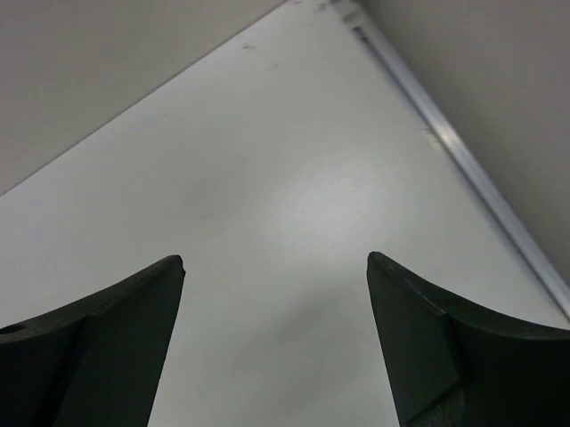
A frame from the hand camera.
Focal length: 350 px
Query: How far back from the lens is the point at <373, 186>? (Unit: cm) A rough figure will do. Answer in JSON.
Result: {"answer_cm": 39}
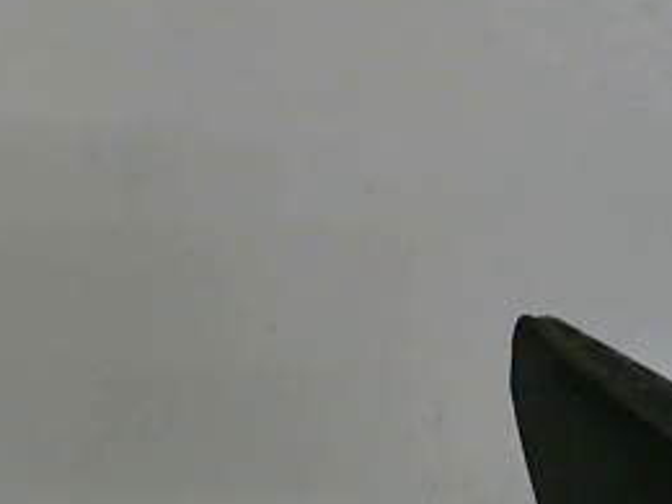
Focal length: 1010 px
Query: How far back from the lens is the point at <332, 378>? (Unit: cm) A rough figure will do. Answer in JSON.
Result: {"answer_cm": 33}
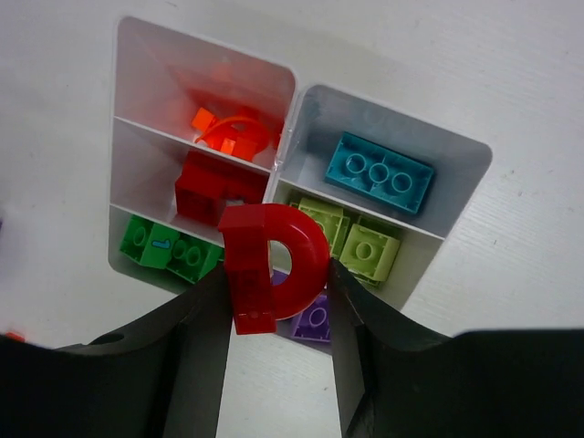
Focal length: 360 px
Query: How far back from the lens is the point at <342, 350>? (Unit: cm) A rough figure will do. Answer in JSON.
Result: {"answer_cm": 11}
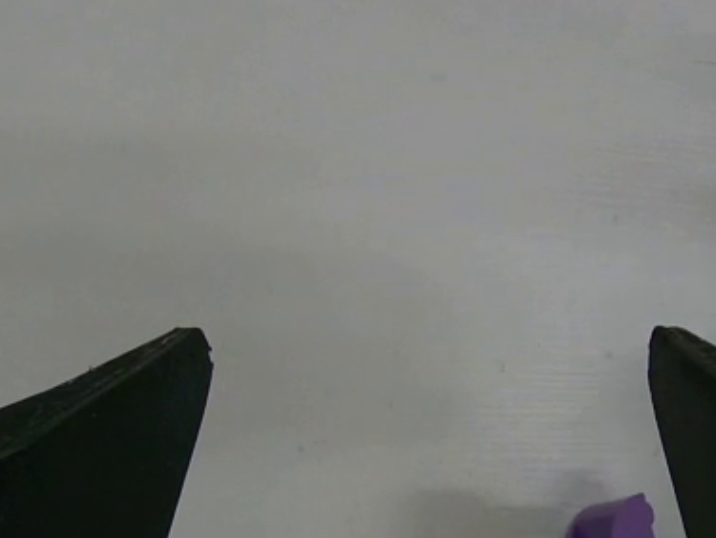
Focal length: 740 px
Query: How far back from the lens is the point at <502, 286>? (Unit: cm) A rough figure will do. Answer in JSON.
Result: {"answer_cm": 33}
